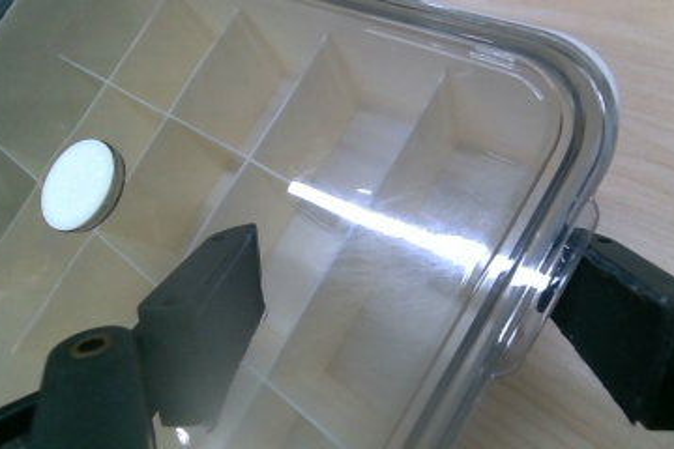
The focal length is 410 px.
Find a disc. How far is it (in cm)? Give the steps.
Pixel: (81, 186)
Edges: (60, 231), (104, 143)
Size in pixels = sqrt((104 - 60)^2 + (231 - 143)^2) = 98 px
Real size ≈ 3.5 cm
Distance from the camera = focal length * real size / size in pixels = 410 * 3.5 / 98 = 14.6 cm
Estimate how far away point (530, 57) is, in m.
0.114
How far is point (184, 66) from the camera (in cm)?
23.8
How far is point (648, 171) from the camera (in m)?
0.162
